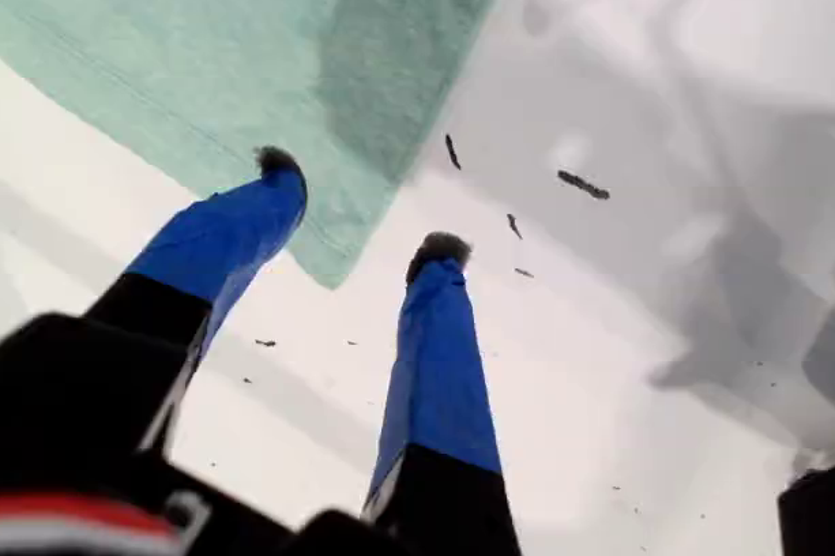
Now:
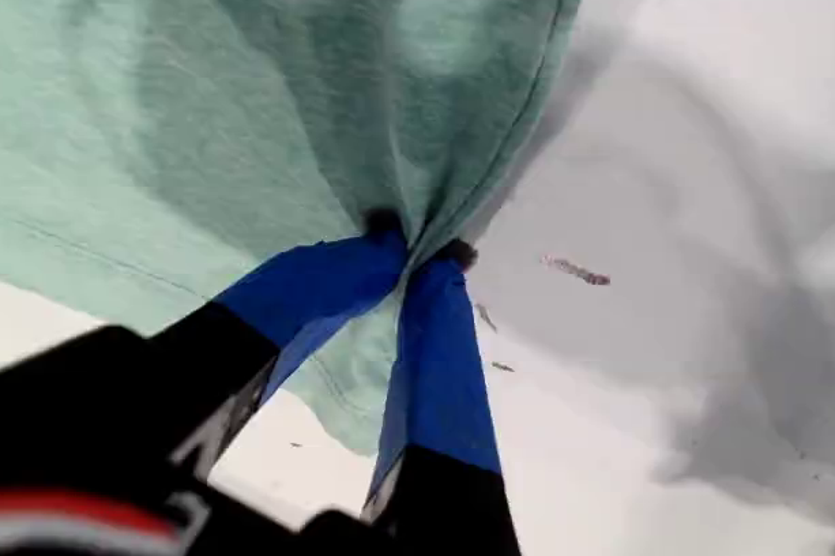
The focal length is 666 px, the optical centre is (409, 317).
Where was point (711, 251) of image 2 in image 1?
[693, 170]
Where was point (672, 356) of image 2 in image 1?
[660, 265]
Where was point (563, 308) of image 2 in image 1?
[576, 218]
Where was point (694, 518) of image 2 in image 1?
[674, 427]
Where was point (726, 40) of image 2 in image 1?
out of view
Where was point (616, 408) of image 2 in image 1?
[613, 314]
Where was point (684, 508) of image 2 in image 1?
[666, 417]
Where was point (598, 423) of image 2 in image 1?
[598, 328]
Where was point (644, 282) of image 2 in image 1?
[641, 197]
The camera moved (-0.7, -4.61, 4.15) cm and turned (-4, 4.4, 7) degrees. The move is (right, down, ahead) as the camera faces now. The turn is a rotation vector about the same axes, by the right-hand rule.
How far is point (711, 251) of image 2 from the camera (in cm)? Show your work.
Same point in image 1: (693, 170)
Lens distortion: small
Without the rotation = (693, 170) rotated by (4, -4.4, -7) degrees = (617, 95)
Disparity in y = 95 − 251 = -156 px
Pixels from centre = 95 − 317 = -222 px
Depth = (focal length × move down − pixels from centre × move ahead) / disparity = (666 × (-4.61) − (-222) × 4.15) / (-156) = (-3070.26 − (-921.3)) / (-156) = -2148.96 / (-156) = 13.8 cm
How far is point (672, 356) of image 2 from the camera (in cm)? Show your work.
Same point in image 1: (660, 265)
Lens distortion: small
Without the rotation = (660, 265) rotated by (4, -4.4, -7) degrees = (594, 193)
Disparity in y = 193 − 356 = -163 px
Pixels from centre = 193 − 317 = -124 px
Depth = (focal length × move down − pixels from centre × move ahead) / disparity = (666 × (-4.61) − (-124) × 4.15) / (-163) = (-3070.26 − (-514.6)) / (-163) = -2555.66 / (-163) = 15.7 cm
